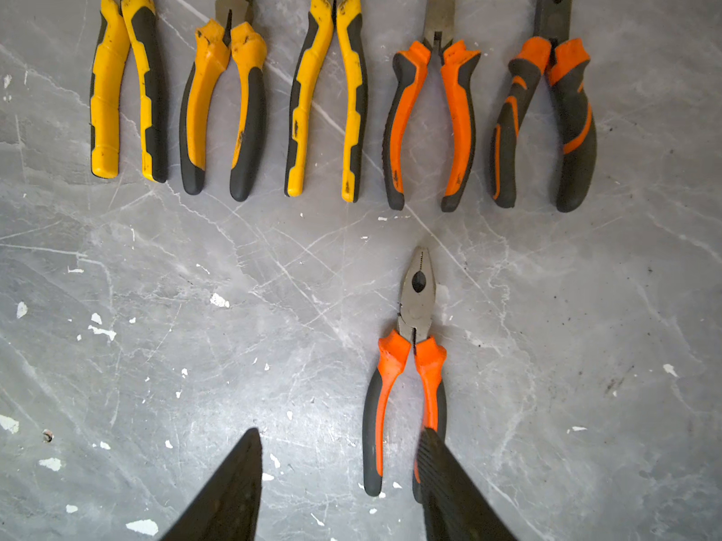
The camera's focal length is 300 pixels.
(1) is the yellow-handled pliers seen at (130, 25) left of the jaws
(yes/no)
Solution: yes
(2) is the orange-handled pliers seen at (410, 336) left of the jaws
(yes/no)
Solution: no
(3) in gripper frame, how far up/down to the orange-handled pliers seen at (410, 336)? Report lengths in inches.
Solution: down 1.4
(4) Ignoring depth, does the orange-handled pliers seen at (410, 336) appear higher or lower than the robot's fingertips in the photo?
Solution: higher
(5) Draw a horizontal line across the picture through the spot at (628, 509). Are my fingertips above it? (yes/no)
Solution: yes
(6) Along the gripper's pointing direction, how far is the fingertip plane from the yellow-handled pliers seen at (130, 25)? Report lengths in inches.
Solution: 7.6
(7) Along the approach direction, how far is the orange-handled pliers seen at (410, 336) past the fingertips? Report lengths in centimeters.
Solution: 9.9
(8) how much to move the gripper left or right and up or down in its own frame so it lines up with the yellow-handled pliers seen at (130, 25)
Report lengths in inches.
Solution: left 5.6, then up 5.4
